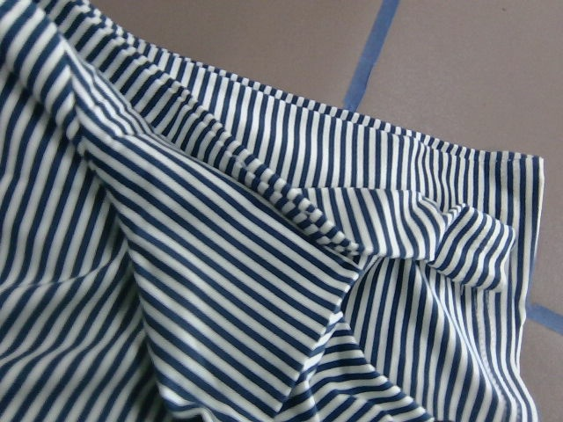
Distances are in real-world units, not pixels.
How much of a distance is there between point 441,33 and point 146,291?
0.232m

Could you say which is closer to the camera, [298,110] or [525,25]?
[298,110]

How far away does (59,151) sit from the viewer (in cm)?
16.0

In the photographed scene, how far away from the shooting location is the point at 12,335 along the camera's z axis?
0.475ft

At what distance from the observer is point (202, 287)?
0.507 feet

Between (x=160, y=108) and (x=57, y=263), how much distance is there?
78 mm

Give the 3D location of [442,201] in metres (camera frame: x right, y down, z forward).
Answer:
(0.085, -0.004, 0.218)

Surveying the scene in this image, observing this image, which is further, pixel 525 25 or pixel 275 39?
pixel 525 25

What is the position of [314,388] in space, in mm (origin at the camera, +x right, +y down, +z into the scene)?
(14, 76, 173)

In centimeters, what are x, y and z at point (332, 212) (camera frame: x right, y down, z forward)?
(2.3, 0.1, 18.7)

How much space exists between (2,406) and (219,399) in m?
0.072

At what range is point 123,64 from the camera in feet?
0.595

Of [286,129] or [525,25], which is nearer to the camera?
[286,129]

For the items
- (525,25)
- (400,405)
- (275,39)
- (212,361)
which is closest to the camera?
(212,361)

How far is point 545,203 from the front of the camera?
24.4 centimetres

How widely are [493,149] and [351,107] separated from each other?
0.303ft

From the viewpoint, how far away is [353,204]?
0.189 m

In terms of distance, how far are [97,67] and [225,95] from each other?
5.9cm

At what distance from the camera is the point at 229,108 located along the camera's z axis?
20.0 centimetres

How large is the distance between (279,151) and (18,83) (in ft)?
0.365

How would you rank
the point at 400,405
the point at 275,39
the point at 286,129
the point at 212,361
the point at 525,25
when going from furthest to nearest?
the point at 525,25 → the point at 275,39 → the point at 286,129 → the point at 400,405 → the point at 212,361

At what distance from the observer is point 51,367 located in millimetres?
143

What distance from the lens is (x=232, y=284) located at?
0.158 metres
